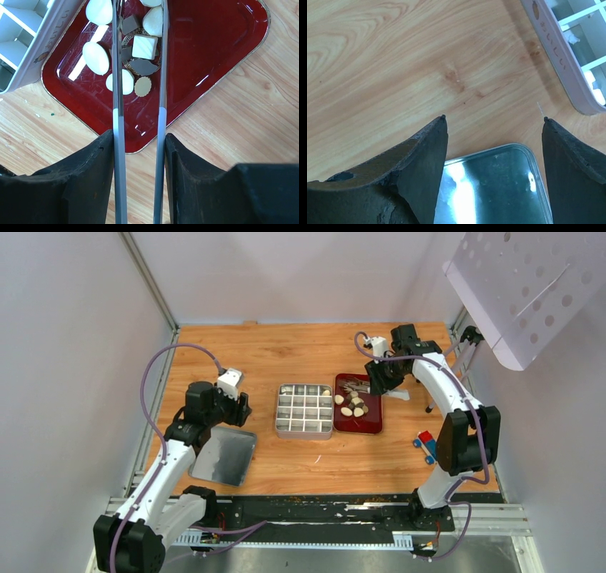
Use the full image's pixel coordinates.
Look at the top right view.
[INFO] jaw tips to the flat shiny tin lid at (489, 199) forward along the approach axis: 10 millimeters
